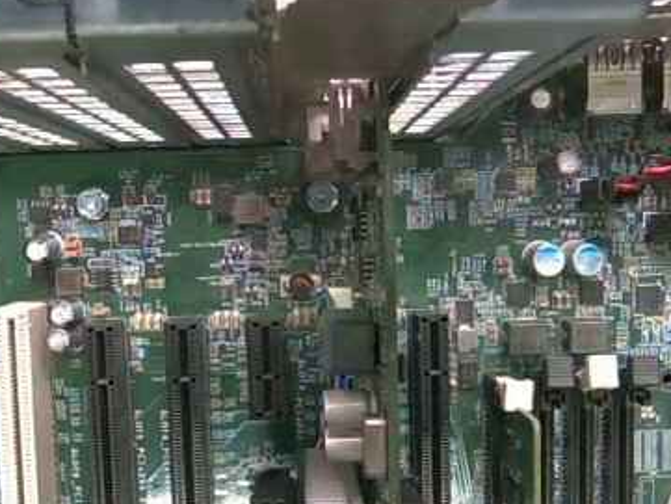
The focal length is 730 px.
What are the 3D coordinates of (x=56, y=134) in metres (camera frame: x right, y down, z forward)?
(-0.060, -0.025, 0.154)

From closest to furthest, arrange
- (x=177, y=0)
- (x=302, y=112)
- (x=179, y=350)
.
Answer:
(x=177, y=0)
(x=302, y=112)
(x=179, y=350)

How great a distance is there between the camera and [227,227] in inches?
7.32

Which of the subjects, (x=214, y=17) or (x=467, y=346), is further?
(x=467, y=346)

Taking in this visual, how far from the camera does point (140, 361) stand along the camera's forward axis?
0.609 feet

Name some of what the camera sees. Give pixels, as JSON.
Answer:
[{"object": "gpu", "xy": [354, 424]}]

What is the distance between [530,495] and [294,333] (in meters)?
0.068

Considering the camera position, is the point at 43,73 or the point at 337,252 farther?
the point at 337,252

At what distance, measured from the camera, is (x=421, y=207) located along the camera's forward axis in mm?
188

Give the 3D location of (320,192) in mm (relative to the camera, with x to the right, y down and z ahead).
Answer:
(-4, -15, 185)

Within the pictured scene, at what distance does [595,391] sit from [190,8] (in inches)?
5.52

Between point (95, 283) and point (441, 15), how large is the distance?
0.130m

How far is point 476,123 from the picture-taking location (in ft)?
0.594

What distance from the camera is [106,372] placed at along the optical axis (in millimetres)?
179

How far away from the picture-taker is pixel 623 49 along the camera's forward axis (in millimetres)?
174

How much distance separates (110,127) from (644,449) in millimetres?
155

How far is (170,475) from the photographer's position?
0.186 m

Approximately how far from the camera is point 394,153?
7.39 inches
